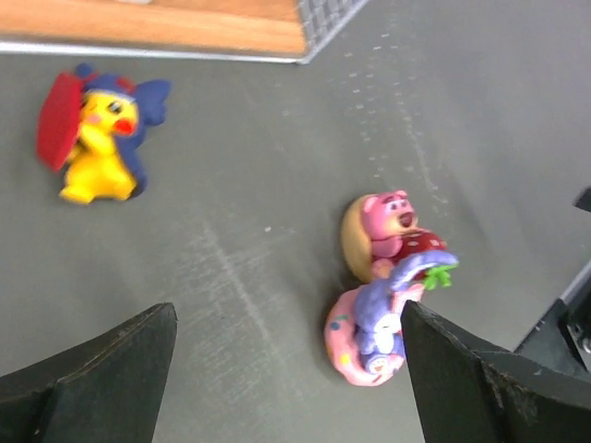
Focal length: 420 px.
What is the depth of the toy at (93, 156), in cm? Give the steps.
Actual span ≈ 6.0 cm
Endpoints: (84, 203), (111, 74)
Apparent span = sqrt((111 - 84)^2 + (203 - 74)^2) = 132 px
Depth = focal length * actual span / apparent span = 420 * 6.0 / 132 = 19.1 cm
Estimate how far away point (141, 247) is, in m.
0.218
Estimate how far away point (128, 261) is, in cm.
21.4
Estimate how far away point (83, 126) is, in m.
0.178
